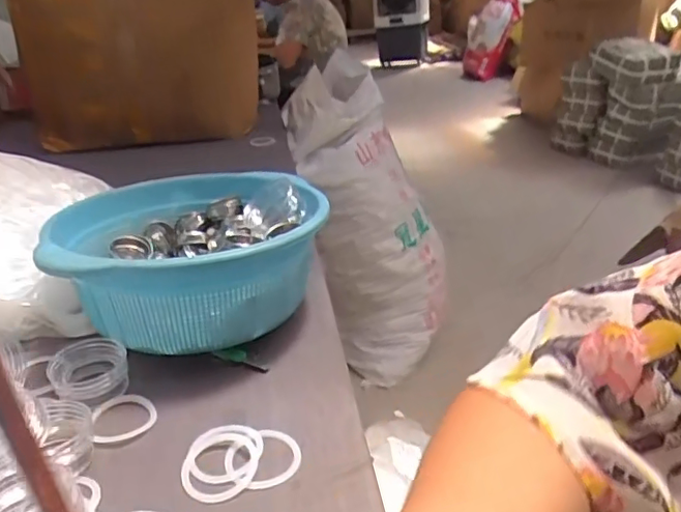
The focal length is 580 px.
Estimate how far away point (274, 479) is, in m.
0.436
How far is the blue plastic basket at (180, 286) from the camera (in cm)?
61.4
